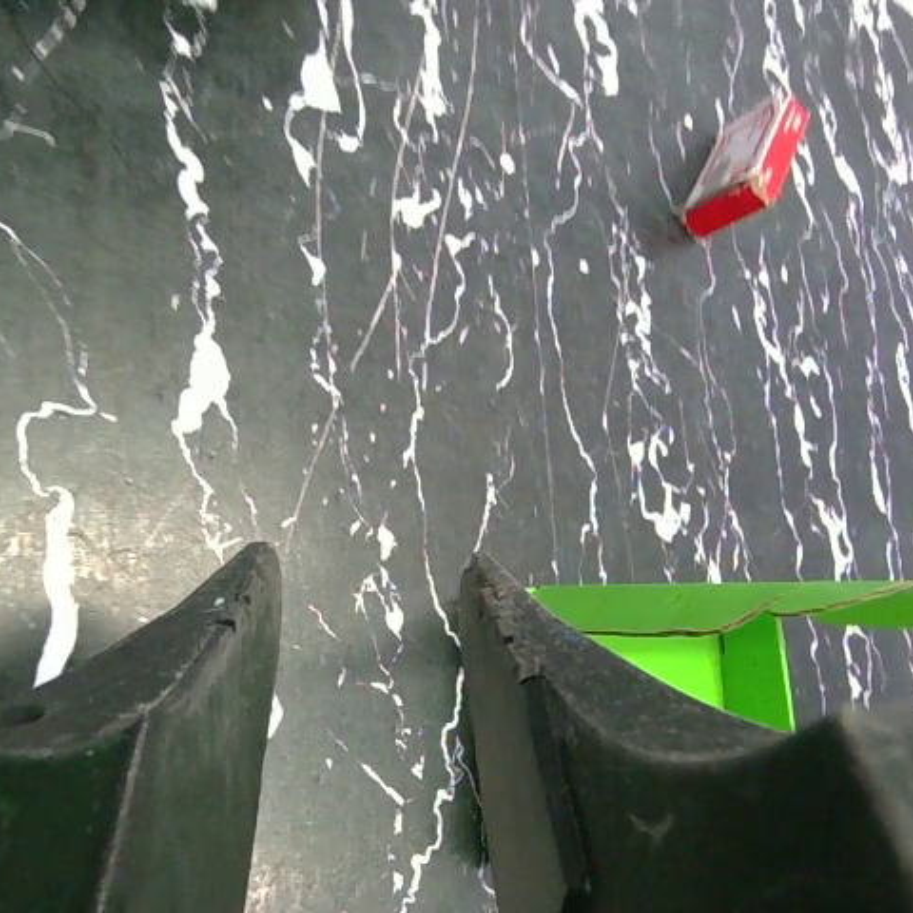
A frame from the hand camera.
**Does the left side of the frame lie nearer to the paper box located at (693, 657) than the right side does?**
No

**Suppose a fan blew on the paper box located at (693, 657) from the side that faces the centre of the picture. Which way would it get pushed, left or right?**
Right

